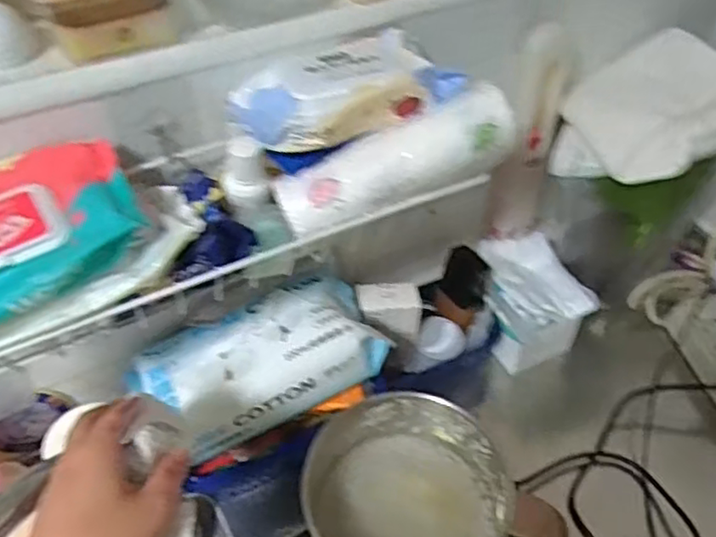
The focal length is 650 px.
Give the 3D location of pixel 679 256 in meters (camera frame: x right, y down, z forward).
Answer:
(0.407, -0.016, 0.821)

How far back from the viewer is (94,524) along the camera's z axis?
30.7 cm

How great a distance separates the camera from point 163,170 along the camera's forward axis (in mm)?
500

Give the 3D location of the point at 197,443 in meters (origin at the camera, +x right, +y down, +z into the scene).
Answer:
(-0.135, 0.148, 0.546)

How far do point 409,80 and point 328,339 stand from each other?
0.235 m

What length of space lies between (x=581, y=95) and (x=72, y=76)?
47.7 cm

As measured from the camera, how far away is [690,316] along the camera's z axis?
0.771 meters

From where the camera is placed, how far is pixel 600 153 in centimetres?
63.3

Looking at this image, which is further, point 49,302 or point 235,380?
point 235,380

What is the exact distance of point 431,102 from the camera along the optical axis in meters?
0.472

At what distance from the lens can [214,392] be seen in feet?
1.844

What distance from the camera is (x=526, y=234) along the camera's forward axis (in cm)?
79.2

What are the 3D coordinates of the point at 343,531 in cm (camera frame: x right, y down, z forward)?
(-1.3, 23.6, 58.4)

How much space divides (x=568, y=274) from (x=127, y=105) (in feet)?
1.719

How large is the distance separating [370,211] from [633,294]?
0.490 meters

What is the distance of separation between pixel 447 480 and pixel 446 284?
232mm

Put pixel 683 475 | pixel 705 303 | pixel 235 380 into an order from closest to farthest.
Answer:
pixel 235 380
pixel 705 303
pixel 683 475

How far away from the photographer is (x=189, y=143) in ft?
1.646

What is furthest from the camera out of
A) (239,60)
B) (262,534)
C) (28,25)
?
(262,534)

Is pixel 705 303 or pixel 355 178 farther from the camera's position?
pixel 705 303

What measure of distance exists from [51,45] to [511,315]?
1.690 ft

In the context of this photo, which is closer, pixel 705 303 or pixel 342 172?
pixel 342 172

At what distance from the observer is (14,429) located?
0.622m
